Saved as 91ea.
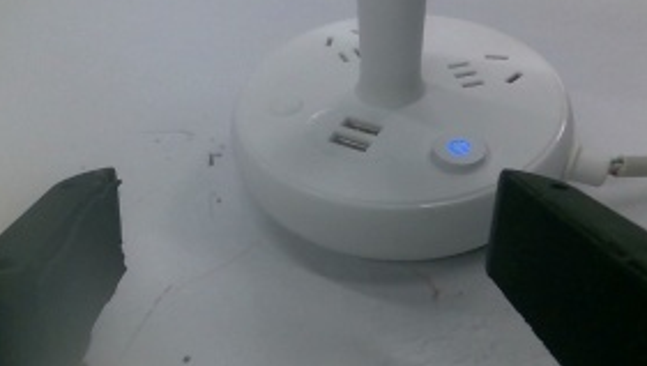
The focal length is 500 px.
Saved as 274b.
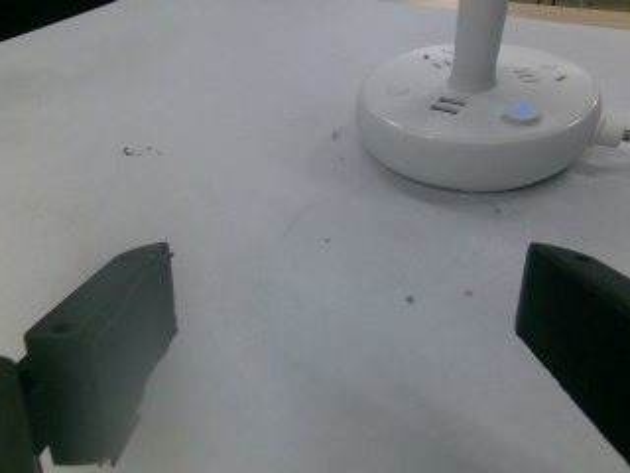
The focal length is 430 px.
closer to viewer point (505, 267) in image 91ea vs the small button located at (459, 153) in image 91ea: Point (505, 267) in image 91ea
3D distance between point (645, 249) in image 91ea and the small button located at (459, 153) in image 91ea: 3.1 inches
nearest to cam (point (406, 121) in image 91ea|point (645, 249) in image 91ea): Point (645, 249) in image 91ea
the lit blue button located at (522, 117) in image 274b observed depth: 7.3 inches
